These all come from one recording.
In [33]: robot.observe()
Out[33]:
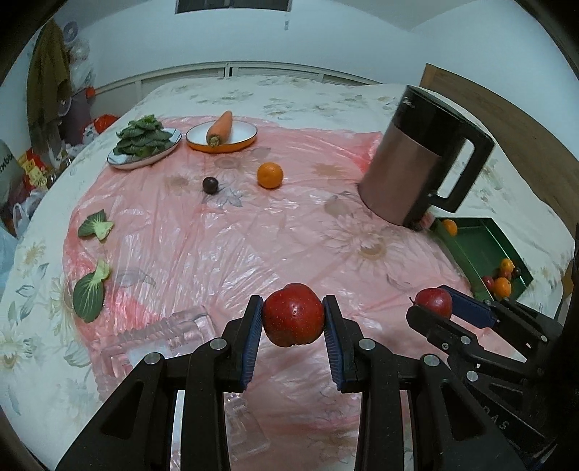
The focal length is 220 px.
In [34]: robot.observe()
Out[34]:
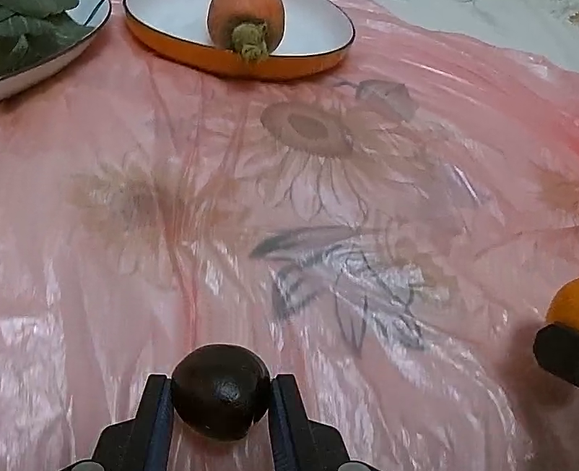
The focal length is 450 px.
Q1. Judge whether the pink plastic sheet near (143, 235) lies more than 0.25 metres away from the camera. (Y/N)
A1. N

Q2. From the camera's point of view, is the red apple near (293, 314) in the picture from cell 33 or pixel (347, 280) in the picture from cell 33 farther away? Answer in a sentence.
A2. Comparing how far pixel (347, 280) in the picture from cell 33 and the red apple near (293, 314) in the picture from cell 33 are from the camera, the farther is pixel (347, 280) in the picture from cell 33.

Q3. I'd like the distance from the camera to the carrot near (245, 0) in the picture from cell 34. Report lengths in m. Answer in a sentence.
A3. The distance from the camera to the carrot near (245, 0) in the picture from cell 34 is 0.242 metres.

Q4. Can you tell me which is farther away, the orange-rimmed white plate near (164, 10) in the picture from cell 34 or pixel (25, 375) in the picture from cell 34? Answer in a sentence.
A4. Between pixel (25, 375) in the picture from cell 34 and the orange-rimmed white plate near (164, 10) in the picture from cell 34, the one that lies farther from the camera is the orange-rimmed white plate near (164, 10) in the picture from cell 34.

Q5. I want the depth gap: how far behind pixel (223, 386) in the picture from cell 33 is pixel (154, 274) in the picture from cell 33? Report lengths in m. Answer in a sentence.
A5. The depth of pixel (154, 274) in the picture from cell 33 exceeds that of pixel (223, 386) in the picture from cell 33 by 0.162 metres.

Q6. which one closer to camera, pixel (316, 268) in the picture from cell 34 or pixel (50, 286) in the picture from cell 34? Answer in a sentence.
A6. When pixel (316, 268) in the picture from cell 34 and pixel (50, 286) in the picture from cell 34 are compared by distance to the camera, the closer is pixel (50, 286) in the picture from cell 34.

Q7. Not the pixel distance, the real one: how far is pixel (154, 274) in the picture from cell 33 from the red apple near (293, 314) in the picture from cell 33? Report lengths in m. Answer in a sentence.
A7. Pixel (154, 274) in the picture from cell 33 and the red apple near (293, 314) in the picture from cell 33 are 0.207 metres apart.

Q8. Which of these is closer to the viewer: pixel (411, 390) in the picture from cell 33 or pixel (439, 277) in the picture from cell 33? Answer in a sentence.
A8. In the depth comparison of pixel (411, 390) in the picture from cell 33 and pixel (439, 277) in the picture from cell 33, the closer one is pixel (411, 390) in the picture from cell 33.

